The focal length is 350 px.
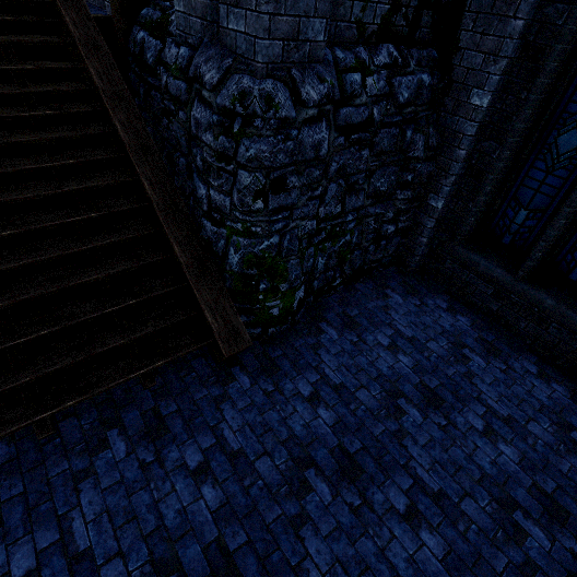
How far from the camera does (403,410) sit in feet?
14.2

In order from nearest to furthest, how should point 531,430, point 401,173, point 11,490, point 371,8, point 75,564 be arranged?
point 75,564 < point 11,490 < point 371,8 < point 531,430 < point 401,173

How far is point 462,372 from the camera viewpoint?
193 inches

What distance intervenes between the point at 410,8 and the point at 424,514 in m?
5.70

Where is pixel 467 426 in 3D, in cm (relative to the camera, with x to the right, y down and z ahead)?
(215, 166, 427)

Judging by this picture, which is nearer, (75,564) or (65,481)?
(75,564)

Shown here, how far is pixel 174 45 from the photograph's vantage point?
13.9 ft

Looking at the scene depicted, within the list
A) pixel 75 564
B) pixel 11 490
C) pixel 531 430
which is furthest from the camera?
pixel 531 430

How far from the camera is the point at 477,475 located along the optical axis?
385 cm

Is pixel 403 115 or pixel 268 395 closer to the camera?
pixel 268 395

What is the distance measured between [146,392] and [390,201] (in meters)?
4.43

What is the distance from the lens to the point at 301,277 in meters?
4.83

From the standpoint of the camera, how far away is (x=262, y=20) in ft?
9.88

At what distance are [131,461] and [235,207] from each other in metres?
2.87

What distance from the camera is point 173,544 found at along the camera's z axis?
3.08m

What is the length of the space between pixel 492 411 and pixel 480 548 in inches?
64.0

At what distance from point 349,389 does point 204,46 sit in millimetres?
4334

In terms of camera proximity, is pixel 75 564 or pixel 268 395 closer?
pixel 75 564

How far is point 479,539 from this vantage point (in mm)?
3404

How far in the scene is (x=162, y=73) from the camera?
14.5 ft

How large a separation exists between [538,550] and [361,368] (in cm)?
238

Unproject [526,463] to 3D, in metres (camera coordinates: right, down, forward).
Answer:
(2.67, 1.97, 4.02)

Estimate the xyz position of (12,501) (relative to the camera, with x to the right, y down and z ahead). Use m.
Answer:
(-2.50, 1.92, 3.16)
